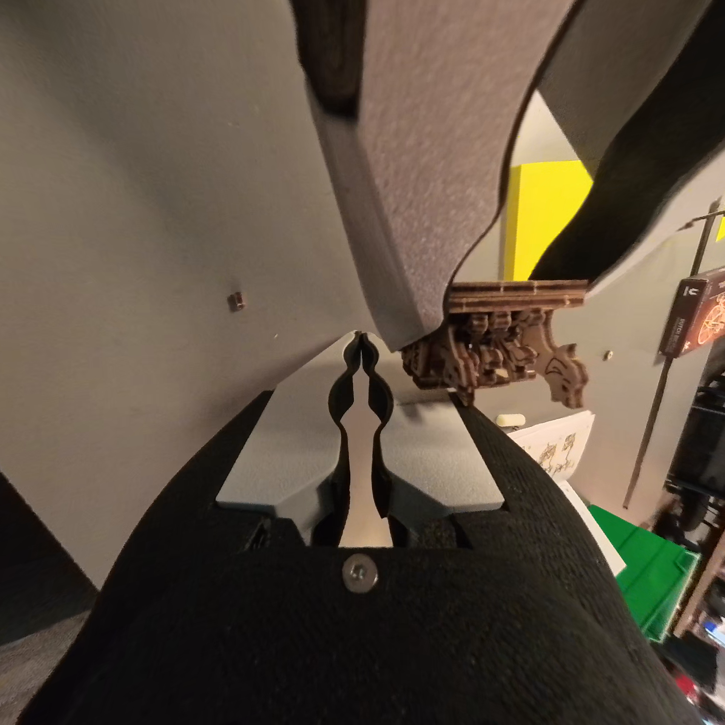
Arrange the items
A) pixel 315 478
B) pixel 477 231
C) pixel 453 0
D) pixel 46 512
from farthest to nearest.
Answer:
pixel 46 512 → pixel 315 478 → pixel 477 231 → pixel 453 0

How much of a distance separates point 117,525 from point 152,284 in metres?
0.104

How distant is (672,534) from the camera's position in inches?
149.66

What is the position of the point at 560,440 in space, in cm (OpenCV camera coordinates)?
(19.3, 7.6, 29.6)

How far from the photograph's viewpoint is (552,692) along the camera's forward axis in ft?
0.127

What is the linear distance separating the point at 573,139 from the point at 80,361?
16.2 cm

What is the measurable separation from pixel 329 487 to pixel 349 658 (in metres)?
0.032

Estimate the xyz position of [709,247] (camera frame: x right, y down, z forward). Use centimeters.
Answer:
(40.8, -13.5, 35.7)

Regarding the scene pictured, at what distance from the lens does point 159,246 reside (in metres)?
0.109

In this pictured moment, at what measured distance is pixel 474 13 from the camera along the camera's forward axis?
0.084 ft

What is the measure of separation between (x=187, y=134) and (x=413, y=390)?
11.5 centimetres

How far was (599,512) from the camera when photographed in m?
0.410

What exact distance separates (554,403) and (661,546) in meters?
0.250

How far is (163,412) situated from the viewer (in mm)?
126

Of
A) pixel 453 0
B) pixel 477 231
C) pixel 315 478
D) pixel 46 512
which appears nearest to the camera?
pixel 453 0

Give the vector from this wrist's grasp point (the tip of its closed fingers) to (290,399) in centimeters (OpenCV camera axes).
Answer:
(-2.2, 2.5, -6.0)

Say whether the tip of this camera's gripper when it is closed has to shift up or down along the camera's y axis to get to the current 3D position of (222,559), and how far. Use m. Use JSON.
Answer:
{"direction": "down", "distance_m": 0.047}

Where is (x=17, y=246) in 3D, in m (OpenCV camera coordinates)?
(-0.105, -0.035, 0.092)

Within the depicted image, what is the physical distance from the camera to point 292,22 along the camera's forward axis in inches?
4.26

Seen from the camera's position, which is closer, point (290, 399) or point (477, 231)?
point (477, 231)

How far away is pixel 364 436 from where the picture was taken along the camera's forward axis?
184 millimetres

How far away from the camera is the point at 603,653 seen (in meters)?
0.042

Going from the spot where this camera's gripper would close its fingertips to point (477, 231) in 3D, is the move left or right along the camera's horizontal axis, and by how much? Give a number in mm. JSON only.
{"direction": "right", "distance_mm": 17}

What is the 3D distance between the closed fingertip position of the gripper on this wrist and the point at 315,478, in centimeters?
9.3

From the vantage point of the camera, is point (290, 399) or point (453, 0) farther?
point (290, 399)
